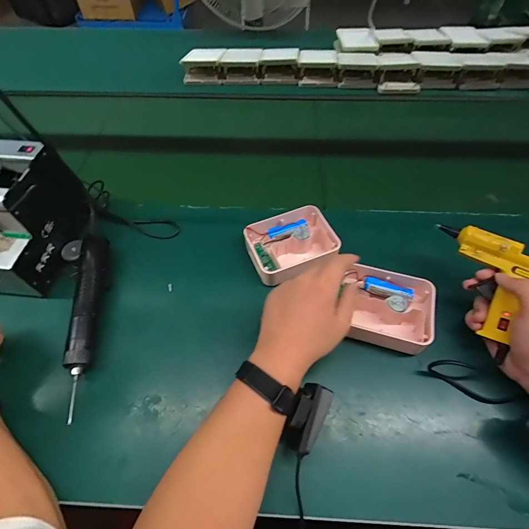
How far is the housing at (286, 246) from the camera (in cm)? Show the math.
Edges: (251, 261), (327, 221)
Physical size across the line of sight ≈ 13.6 cm
Apparent size = √((327 − 251)² + (261 − 221)²) = 86 px
Focal length ≈ 320 px
Depth = focal length × physical size ÷ apparent size = 320 × 13.6 ÷ 86 = 50.6 cm
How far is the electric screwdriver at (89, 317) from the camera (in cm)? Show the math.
Edges: (99, 235), (68, 424)
Physical size across the line of sight ≈ 26.4 cm
Apparent size = √((99 − 68)² + (424 − 235)²) = 192 px
Depth = focal length × physical size ÷ apparent size = 320 × 26.4 ÷ 192 = 44.0 cm
